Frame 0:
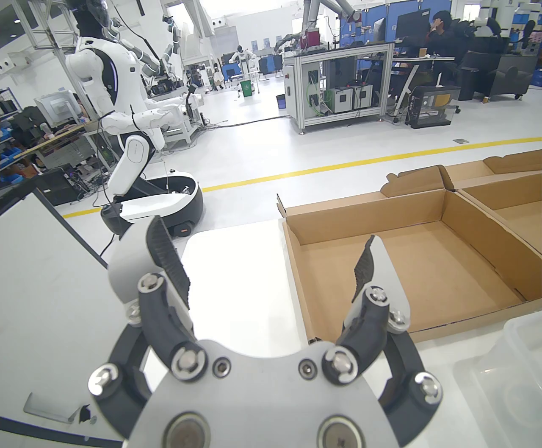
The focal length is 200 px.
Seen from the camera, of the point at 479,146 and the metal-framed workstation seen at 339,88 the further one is the metal-framed workstation seen at 339,88.
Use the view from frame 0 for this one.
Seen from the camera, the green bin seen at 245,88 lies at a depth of 17 feet.
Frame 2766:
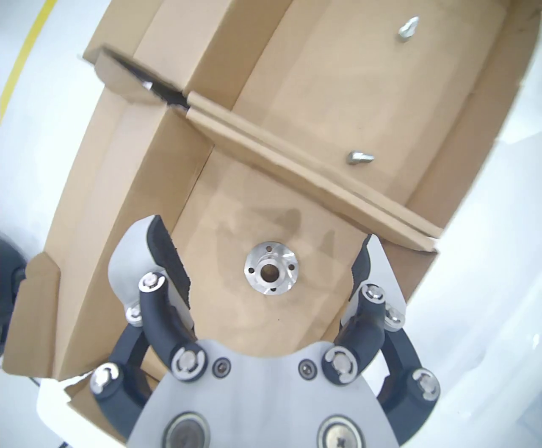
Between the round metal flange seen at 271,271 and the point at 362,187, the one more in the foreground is the point at 362,187.
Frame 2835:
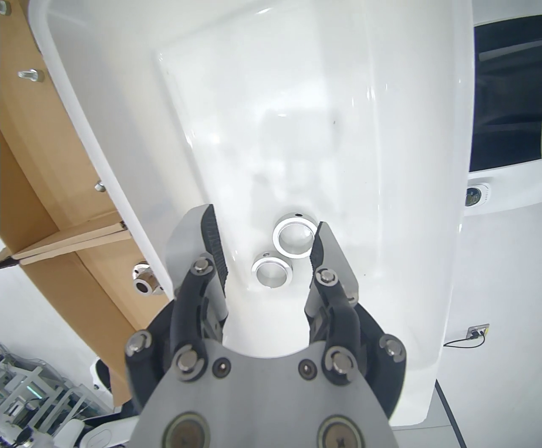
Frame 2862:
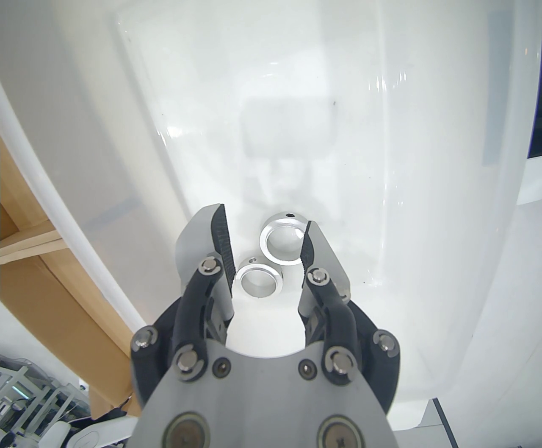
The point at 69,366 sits 1 foot from the camera.
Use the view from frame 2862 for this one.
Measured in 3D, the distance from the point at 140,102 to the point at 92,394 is 2 feet.
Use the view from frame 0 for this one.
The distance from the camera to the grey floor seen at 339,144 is 8 feet.
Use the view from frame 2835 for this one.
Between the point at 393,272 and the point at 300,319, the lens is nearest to the point at 393,272.
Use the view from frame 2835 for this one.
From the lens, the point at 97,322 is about 1 foot away.
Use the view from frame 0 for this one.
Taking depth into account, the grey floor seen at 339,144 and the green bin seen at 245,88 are 14 feet apart.
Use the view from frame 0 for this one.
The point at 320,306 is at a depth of 1 foot.
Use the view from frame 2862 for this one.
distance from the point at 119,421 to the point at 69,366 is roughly 5 feet
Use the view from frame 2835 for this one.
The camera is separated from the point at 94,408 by 9 feet.
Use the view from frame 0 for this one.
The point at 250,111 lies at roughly 13 feet from the camera.
